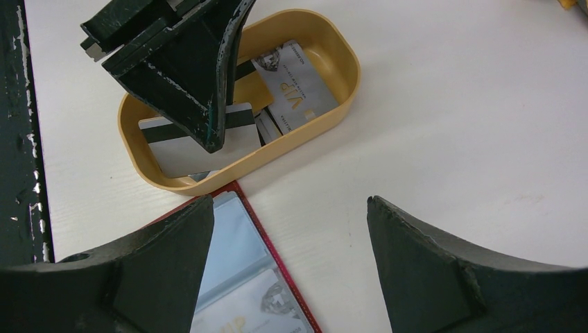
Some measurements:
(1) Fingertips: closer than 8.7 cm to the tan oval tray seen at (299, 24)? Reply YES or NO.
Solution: NO
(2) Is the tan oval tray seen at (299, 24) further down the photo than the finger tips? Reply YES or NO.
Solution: NO
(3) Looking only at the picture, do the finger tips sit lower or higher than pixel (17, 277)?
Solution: higher
